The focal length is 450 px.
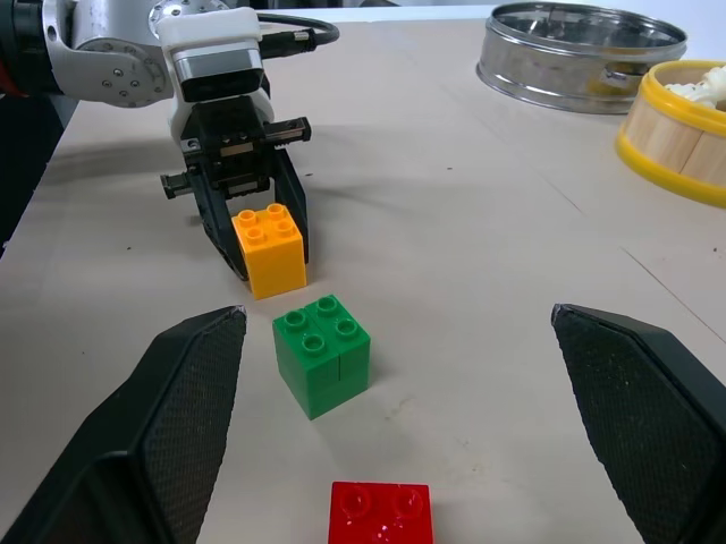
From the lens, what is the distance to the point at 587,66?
1.464ft

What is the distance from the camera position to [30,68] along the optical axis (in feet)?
0.863

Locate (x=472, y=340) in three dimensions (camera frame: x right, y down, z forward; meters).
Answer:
(0.057, 0.034, 0.224)

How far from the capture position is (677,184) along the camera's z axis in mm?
350

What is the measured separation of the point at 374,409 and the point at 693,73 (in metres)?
0.445

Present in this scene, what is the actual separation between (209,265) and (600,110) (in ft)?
1.414

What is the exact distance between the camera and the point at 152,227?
0.944 ft

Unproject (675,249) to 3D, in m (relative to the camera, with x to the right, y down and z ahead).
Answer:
(0.206, -0.014, 0.289)

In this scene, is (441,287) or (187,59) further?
(441,287)

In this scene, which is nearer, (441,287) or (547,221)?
(441,287)

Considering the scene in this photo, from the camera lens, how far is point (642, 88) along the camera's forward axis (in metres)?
0.377

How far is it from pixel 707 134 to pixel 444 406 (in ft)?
0.987

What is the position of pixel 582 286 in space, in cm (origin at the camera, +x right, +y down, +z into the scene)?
(13.0, 0.8, 25.9)

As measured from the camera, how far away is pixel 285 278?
0.240 metres

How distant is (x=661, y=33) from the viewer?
1.643 ft

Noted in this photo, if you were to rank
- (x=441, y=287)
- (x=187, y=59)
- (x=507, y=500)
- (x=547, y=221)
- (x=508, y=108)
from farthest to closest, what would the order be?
(x=508, y=108) → (x=547, y=221) → (x=441, y=287) → (x=187, y=59) → (x=507, y=500)

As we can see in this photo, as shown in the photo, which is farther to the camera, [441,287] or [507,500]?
[441,287]

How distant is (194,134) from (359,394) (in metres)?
0.169

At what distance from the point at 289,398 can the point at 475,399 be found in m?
0.082

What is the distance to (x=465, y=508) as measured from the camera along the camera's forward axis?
16.3cm

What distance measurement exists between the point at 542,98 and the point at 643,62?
0.097 metres

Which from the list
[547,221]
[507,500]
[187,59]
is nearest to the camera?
[507,500]

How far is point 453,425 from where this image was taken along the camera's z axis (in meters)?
0.190
